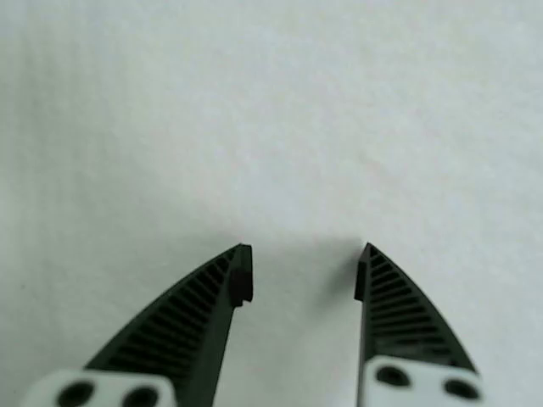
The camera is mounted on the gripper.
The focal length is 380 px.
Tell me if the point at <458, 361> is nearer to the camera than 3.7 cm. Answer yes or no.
no

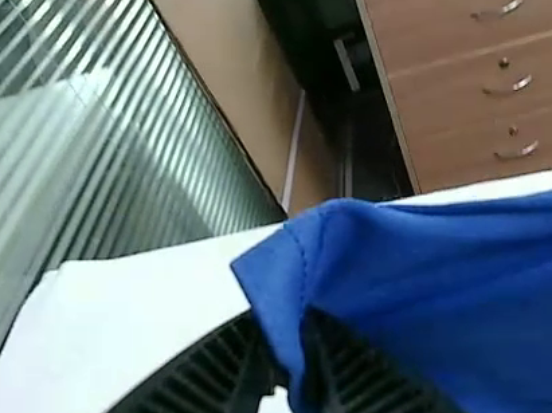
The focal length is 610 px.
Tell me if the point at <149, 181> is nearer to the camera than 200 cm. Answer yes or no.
yes

